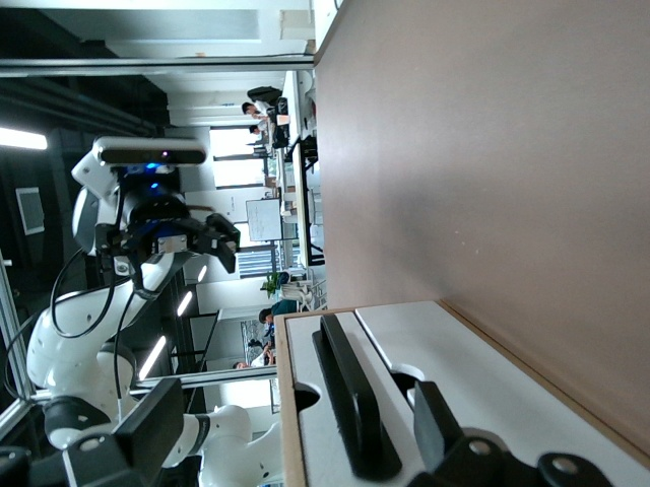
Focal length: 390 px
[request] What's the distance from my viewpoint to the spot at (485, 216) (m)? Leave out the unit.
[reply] 0.377
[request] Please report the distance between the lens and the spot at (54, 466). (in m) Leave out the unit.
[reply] 0.102
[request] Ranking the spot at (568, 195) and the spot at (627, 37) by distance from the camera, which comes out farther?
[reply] spot at (568, 195)
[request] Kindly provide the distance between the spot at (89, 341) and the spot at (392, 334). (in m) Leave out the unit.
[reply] 0.505
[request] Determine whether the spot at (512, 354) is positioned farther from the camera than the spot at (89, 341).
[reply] Nope.
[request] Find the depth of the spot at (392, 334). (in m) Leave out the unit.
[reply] 0.395
